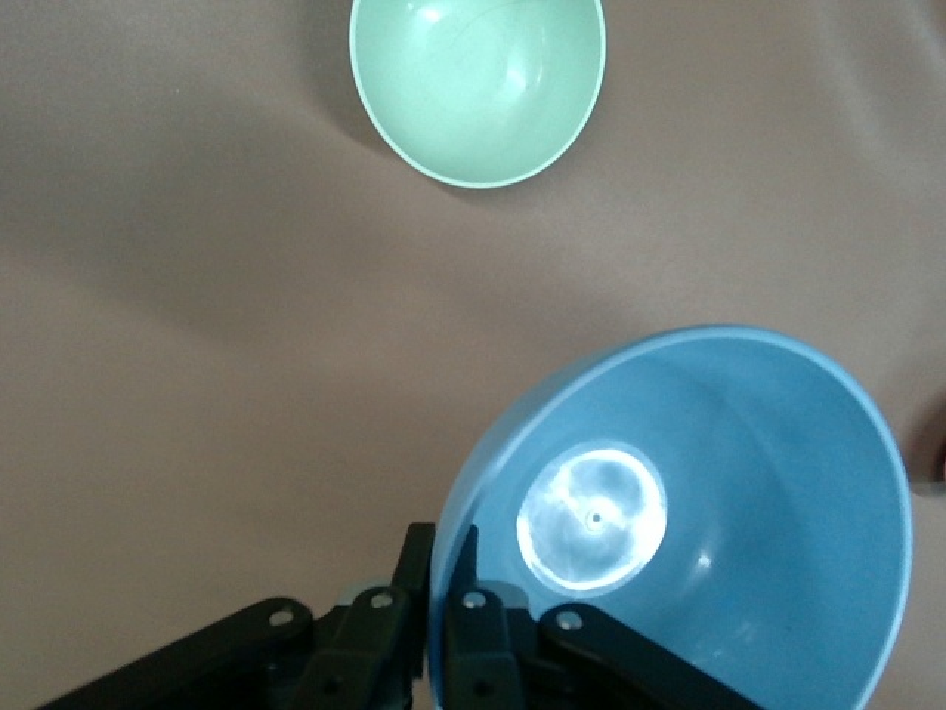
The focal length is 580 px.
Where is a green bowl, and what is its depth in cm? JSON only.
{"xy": [481, 89], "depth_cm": 34.1}
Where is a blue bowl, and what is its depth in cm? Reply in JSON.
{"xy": [701, 481], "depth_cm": 19.3}
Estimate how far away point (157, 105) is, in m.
0.317
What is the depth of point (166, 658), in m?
0.098
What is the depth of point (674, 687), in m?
0.092
